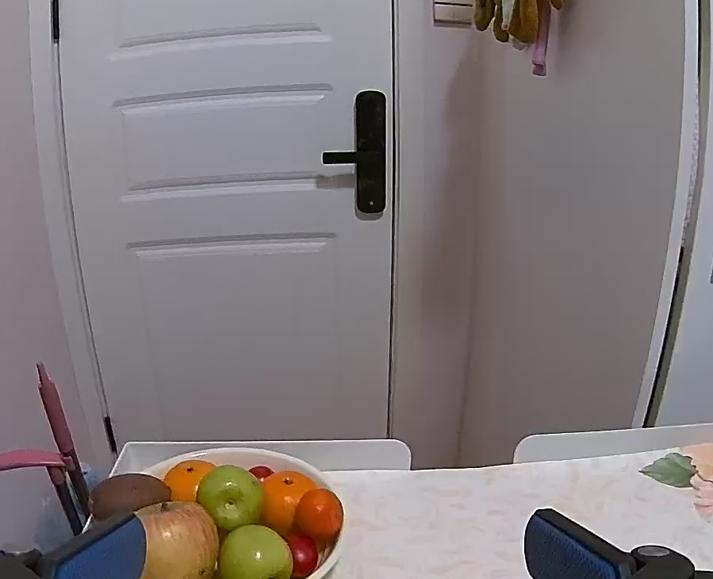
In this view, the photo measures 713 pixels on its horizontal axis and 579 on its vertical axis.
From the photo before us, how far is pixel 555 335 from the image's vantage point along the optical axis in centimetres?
91.4

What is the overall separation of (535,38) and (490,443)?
34.20 inches

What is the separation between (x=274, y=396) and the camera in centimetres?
150.2

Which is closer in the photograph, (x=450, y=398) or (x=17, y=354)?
(x=17, y=354)

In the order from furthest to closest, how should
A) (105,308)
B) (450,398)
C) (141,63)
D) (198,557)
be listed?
(450,398)
(105,308)
(141,63)
(198,557)

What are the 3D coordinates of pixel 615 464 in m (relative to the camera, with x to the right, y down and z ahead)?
(0.271, 0.173, 0.554)

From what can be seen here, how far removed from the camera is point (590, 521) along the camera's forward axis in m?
0.476

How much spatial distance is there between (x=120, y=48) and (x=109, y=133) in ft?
0.671

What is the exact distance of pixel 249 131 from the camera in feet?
4.248

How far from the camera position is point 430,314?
4.778 feet

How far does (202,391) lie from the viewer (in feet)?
4.873

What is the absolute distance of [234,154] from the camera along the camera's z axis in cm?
130.9

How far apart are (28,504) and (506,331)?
1099 millimetres

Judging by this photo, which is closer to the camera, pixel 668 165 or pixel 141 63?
pixel 668 165

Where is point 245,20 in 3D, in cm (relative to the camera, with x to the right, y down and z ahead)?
(-23.9, -61.2, 121.7)

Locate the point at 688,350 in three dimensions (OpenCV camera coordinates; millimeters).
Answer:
(392, 59, 619)

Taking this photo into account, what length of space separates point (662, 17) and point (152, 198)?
1.129m

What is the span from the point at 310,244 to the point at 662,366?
904 mm

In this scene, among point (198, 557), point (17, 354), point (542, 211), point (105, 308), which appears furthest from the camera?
point (105, 308)

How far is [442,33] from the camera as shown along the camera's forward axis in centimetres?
124.5

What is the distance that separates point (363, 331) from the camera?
1.459m

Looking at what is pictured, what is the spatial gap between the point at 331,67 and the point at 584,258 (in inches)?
29.32

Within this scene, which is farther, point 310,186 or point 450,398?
point 450,398
